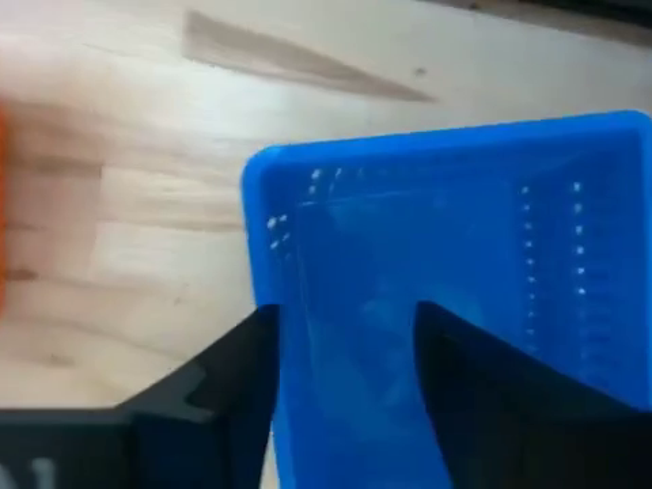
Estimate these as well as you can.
- Estimate how far from the lens pixel column 154, row 360 is.
- 19.1 centimetres.
- How much distance lies between the blue basket at column 465, row 258 and pixel column 417, row 333, point to point?
- 9.3 centimetres.
- Quick one: depth of the blue basket at column 465, row 258?
- 18.9 centimetres.
- Order pixel column 190, row 107 and pixel column 469, row 340 by distance to the camera: which is closest?
- Pixel column 469, row 340.
- quick check: pixel column 318, row 408 or pixel column 417, row 333 closer to cam?
- Pixel column 417, row 333.
